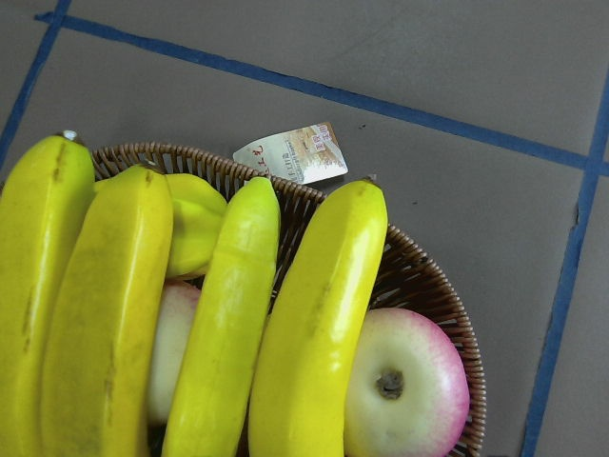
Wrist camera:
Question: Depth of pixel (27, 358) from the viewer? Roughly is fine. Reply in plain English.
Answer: The range from the camera to pixel (27, 358) is 18 centimetres.

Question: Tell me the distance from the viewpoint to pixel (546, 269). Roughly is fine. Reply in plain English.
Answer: Looking through the camera, pixel (546, 269) is about 29 centimetres away.

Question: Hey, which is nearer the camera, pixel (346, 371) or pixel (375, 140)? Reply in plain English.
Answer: Between pixel (346, 371) and pixel (375, 140), the lens is nearest to pixel (346, 371).

